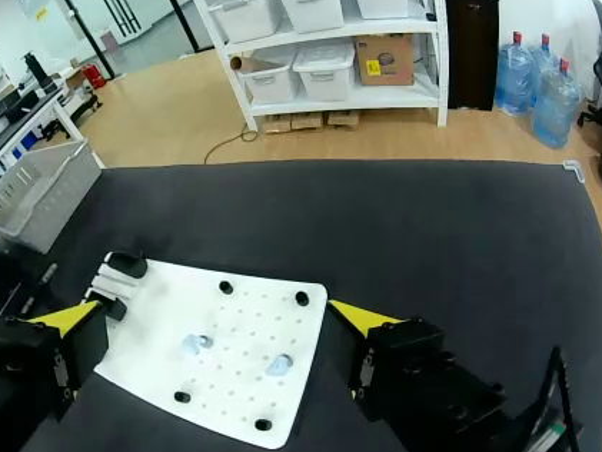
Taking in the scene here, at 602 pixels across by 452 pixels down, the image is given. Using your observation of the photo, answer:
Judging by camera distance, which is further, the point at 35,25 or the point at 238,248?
the point at 35,25

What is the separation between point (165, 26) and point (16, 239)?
3.730 meters

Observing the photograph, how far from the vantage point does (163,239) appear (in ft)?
1.203

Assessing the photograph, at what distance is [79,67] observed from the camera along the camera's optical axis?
304.8cm

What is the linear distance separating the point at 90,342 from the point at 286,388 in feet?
0.634

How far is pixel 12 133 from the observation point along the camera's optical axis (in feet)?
3.667

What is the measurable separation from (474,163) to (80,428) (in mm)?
564

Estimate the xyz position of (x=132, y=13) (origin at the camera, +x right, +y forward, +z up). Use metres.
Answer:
(-1.958, 2.668, 2.701)

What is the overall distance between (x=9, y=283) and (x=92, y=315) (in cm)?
28.7

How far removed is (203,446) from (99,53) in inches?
189.44

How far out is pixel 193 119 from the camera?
6.867 ft

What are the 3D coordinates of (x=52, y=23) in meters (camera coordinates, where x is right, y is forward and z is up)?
(-3.485, 2.561, 3.048)

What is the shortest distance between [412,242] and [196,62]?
343.4 centimetres

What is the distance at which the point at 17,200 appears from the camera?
1.711ft

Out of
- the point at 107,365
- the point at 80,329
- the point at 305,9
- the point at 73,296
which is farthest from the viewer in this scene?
the point at 305,9

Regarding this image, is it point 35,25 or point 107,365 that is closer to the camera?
point 107,365

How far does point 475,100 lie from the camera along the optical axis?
151.0 centimetres

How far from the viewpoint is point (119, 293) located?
31.5cm

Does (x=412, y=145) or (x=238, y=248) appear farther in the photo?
(x=412, y=145)

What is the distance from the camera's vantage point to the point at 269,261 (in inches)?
12.60

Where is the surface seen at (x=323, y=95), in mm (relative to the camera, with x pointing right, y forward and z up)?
(149, 1521, 690)

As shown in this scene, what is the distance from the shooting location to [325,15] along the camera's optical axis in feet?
3.618

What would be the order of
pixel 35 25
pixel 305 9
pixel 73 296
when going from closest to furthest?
1. pixel 73 296
2. pixel 305 9
3. pixel 35 25
